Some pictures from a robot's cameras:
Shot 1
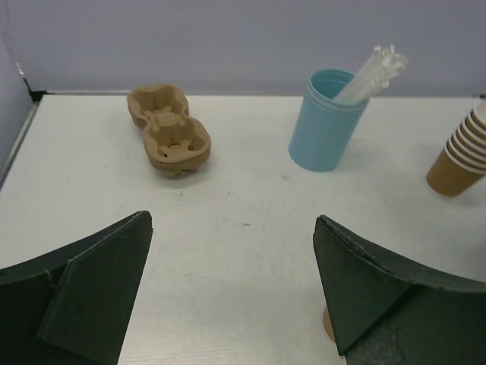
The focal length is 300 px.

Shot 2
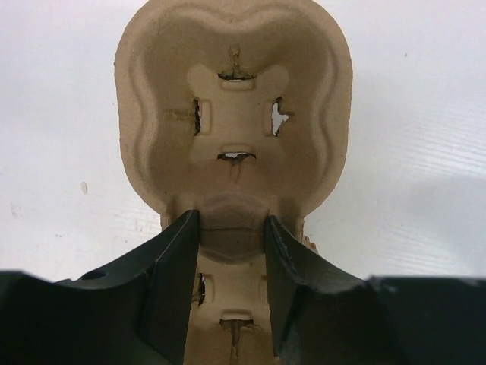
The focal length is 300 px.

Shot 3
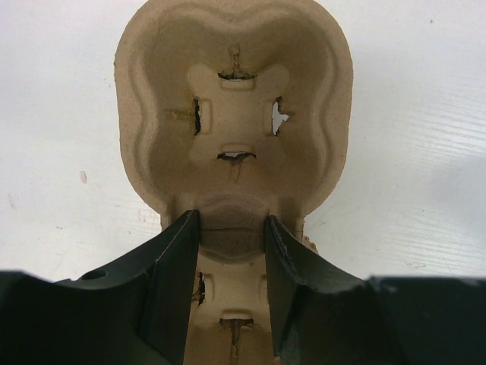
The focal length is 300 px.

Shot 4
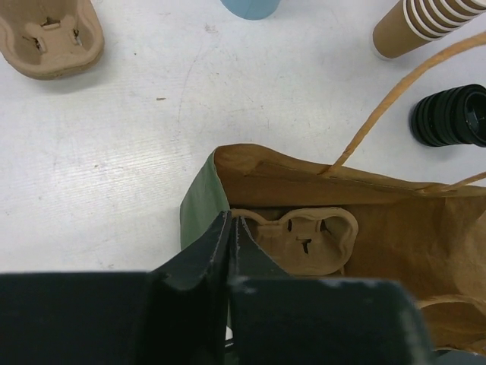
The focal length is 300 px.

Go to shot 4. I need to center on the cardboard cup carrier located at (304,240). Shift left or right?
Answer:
right
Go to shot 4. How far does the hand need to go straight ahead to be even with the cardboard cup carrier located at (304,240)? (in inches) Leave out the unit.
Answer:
4.8
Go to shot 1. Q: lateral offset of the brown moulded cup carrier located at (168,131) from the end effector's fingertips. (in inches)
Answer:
left: 5.0
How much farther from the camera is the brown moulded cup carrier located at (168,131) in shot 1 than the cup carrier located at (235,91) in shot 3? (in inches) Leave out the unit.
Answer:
13.8
